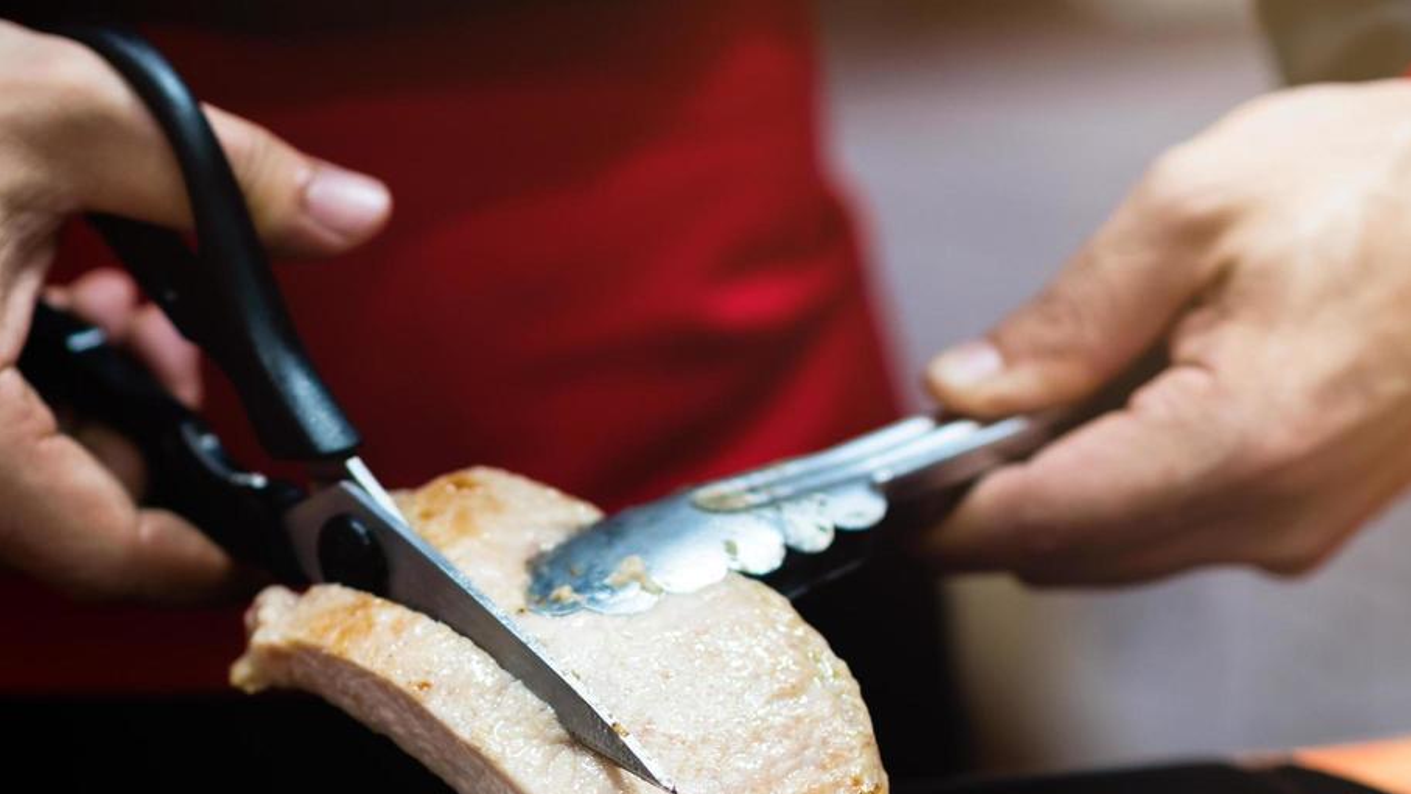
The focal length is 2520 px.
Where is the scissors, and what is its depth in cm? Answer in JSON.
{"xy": [276, 414], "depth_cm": 54.0}
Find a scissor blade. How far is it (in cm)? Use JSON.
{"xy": [462, 615], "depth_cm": 52.5}
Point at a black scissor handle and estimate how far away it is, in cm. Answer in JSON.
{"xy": [221, 270], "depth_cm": 54.3}
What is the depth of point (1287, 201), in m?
0.586
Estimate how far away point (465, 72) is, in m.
0.640
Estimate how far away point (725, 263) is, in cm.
67.8
